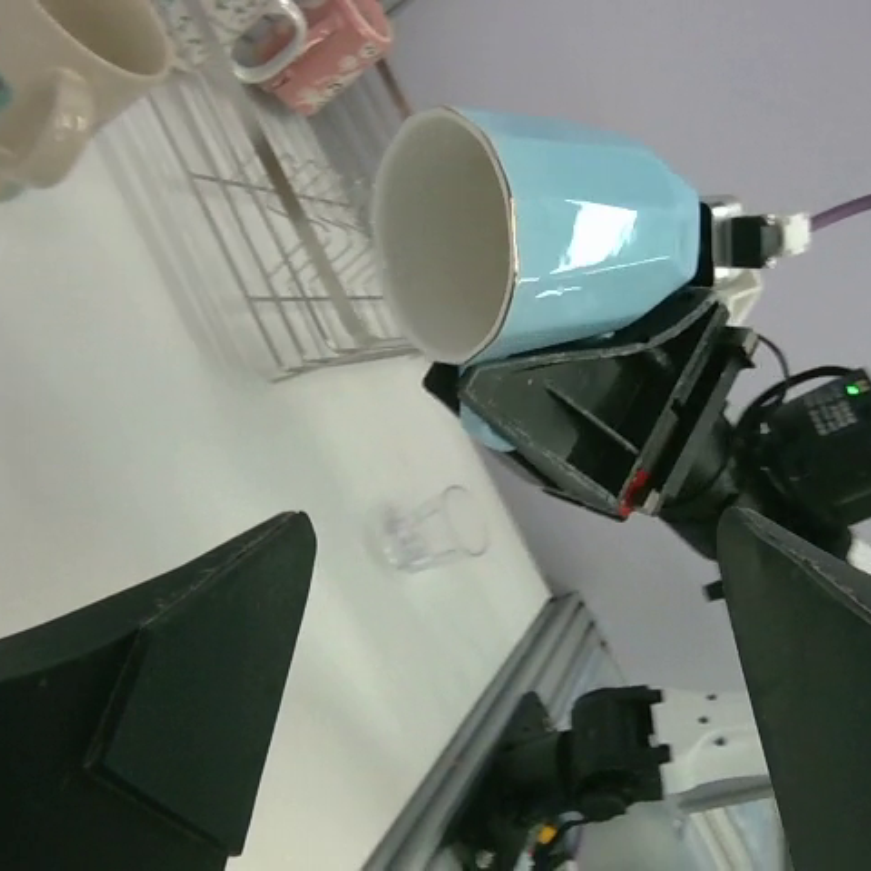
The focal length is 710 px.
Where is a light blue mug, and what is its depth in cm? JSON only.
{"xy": [528, 234], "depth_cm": 21.7}
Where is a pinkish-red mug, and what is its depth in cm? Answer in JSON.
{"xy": [351, 35], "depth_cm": 67.5}
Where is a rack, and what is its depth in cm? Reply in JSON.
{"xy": [247, 191], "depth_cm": 64.2}
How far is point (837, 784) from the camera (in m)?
0.093
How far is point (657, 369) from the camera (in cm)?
29.1
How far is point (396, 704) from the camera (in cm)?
53.8
